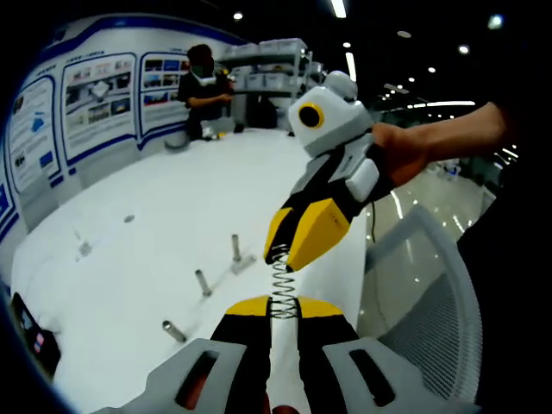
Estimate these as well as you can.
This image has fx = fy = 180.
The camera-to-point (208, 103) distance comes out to 1.3 m.
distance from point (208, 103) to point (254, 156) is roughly 0.9 m
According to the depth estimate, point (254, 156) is 0.9 m from the camera.
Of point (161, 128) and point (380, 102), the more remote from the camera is point (380, 102).
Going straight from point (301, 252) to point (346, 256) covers 0.3 m.
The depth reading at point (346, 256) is 0.4 m.
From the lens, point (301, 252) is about 0.1 m away.
